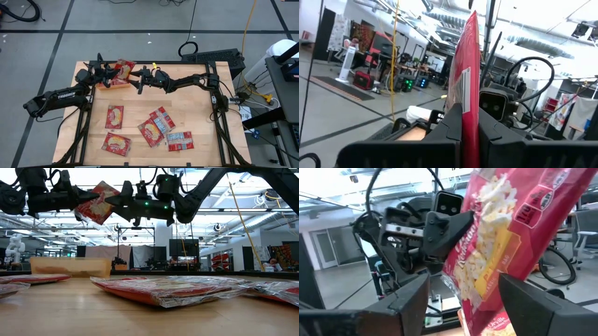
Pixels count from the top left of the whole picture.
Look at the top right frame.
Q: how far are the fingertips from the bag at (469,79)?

About 3.2cm.

